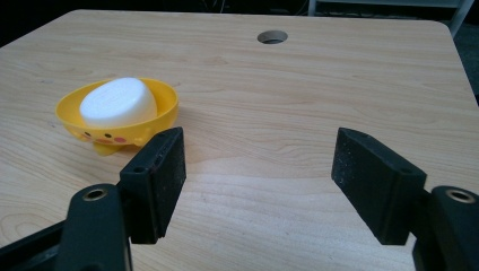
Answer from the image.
What gripper opening do I need for the block seen at (118, 102) (cm)?
=> 6.7
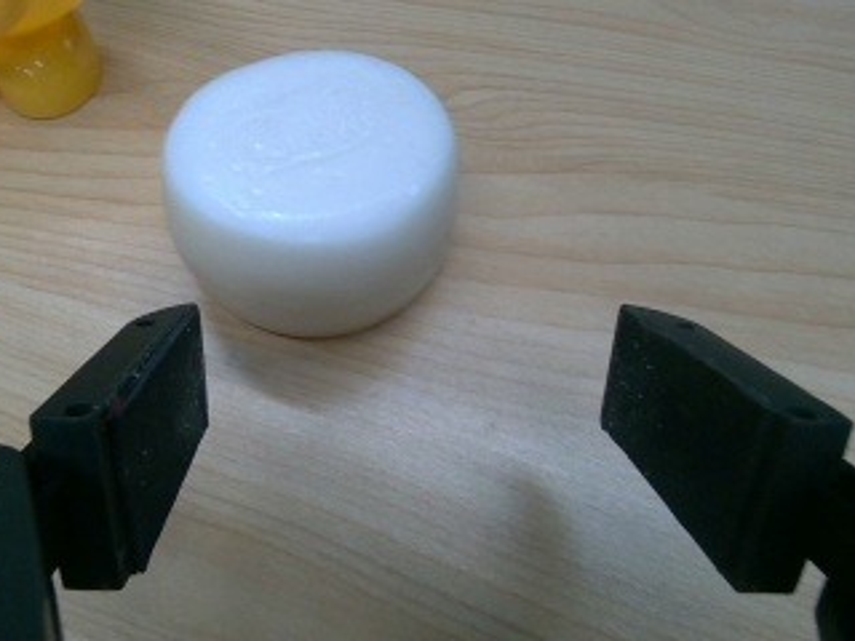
What gripper opening do I need for the white round puck seen at (313, 206) (cm)?
=> 6.0
